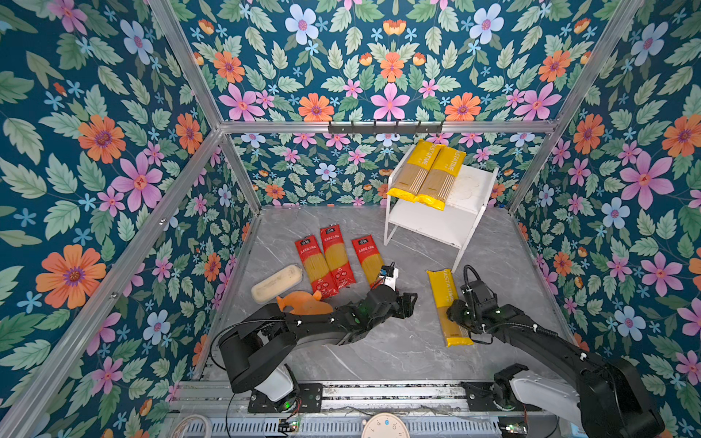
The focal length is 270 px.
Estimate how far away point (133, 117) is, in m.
0.641
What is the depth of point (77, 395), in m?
0.518
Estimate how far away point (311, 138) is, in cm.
100.5
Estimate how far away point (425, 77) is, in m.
0.834
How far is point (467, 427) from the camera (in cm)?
71.7
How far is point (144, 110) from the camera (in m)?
0.667
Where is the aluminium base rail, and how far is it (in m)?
(345, 395), 0.771 m
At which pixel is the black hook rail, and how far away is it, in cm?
(374, 129), 92.7 cm
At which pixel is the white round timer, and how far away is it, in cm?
(385, 425), 69.5 cm
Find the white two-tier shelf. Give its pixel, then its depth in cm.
(465, 208), 77.5 cm
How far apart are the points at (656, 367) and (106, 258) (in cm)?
129.5
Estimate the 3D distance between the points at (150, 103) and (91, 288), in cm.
46.7
